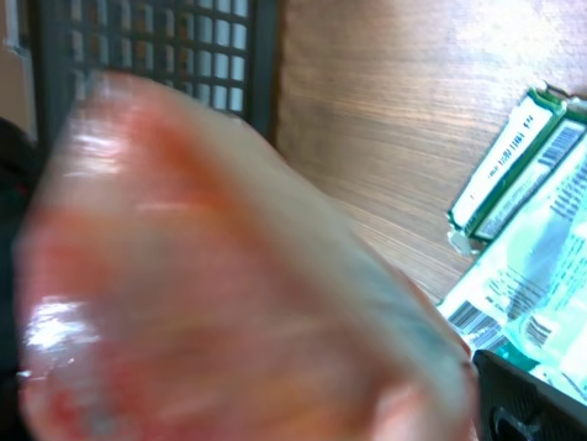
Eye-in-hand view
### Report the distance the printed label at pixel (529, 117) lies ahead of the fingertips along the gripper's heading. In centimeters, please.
Roughly 15.2 centimeters

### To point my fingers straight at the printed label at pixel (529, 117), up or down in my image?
Up

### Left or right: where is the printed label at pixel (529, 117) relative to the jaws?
Right

